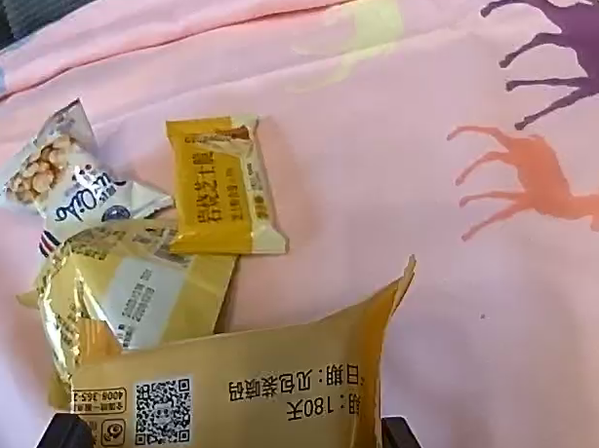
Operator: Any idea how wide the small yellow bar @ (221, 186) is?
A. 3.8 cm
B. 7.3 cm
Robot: A
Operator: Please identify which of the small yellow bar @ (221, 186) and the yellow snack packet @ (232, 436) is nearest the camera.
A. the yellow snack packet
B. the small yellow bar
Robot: A
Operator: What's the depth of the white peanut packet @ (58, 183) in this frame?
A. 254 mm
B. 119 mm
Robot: A
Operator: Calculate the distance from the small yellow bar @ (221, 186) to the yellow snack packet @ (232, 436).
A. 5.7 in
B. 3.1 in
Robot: A
